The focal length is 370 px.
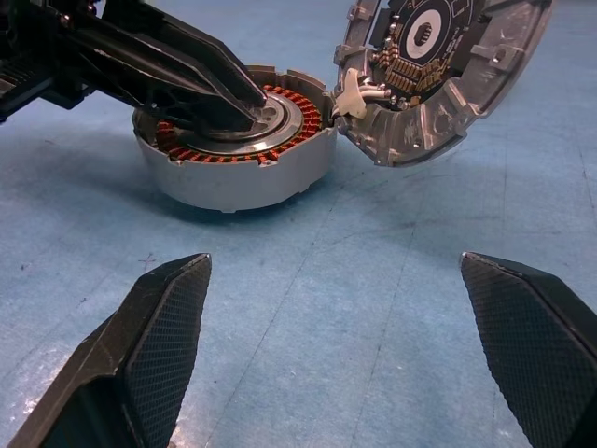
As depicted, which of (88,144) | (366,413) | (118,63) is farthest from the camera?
(88,144)

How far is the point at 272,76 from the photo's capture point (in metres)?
0.204

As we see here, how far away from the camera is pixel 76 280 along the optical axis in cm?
14.9

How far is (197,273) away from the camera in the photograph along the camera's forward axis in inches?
3.73

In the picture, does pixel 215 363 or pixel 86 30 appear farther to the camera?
pixel 86 30

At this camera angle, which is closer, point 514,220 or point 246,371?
point 246,371

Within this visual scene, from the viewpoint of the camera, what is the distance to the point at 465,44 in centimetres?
11.5

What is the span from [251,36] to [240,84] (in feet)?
0.709

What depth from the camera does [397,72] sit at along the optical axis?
14.6 cm

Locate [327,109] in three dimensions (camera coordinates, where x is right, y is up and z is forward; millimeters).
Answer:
(17, 58, 185)

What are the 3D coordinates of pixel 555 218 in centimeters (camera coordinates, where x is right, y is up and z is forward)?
(12.2, 0.3, 17.1)

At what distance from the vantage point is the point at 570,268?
152 mm

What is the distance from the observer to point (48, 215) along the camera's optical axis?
177mm

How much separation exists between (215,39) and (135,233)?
0.322 feet

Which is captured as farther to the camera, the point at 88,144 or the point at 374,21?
the point at 88,144

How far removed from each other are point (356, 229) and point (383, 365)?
0.063m

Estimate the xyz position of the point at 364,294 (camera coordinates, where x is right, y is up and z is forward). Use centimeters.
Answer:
(2.7, -2.7, 14.4)

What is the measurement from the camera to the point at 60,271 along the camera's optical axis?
153mm

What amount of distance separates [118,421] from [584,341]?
0.080 meters

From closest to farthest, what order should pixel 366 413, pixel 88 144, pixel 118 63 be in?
1. pixel 366 413
2. pixel 118 63
3. pixel 88 144

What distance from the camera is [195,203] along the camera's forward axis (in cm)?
16.1

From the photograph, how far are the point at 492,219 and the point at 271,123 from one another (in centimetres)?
11.2

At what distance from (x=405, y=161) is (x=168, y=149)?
0.103m
